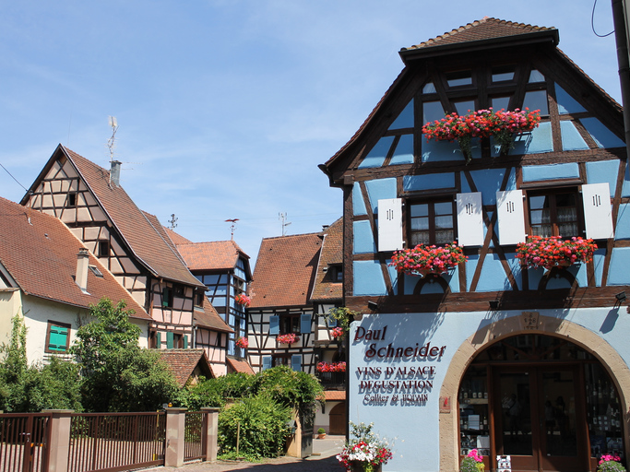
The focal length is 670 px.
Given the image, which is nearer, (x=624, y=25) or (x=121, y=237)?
(x=624, y=25)

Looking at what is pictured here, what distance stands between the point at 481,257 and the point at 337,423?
20.7 m

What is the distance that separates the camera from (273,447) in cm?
1804

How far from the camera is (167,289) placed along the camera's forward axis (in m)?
28.3

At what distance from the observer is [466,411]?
42.0ft

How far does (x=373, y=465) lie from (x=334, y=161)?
6.03 metres

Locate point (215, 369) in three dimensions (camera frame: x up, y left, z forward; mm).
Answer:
(-6331, 4732, 31949)

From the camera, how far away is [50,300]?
69.3ft

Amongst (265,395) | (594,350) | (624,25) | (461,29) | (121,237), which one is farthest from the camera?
(121,237)

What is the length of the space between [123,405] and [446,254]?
1214 cm

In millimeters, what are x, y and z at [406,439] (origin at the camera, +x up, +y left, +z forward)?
(-3766, -1690, 12482)

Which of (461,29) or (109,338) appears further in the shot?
(109,338)

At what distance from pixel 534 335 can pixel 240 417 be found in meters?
8.59

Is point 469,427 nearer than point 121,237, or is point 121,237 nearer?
point 469,427

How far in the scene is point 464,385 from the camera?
12975 millimetres

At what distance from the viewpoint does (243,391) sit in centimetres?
1970

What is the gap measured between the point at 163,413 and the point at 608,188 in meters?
10.6

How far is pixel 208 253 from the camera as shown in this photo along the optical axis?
36988 millimetres

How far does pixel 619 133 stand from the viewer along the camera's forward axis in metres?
12.7

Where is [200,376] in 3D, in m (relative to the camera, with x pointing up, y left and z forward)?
(-4.54, 3.69, 21.71)

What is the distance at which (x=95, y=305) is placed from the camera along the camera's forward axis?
22.2 m

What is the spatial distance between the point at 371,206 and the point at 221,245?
968 inches

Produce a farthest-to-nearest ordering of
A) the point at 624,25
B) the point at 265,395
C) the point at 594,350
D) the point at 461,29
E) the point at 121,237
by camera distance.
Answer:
the point at 121,237 → the point at 265,395 → the point at 461,29 → the point at 594,350 → the point at 624,25
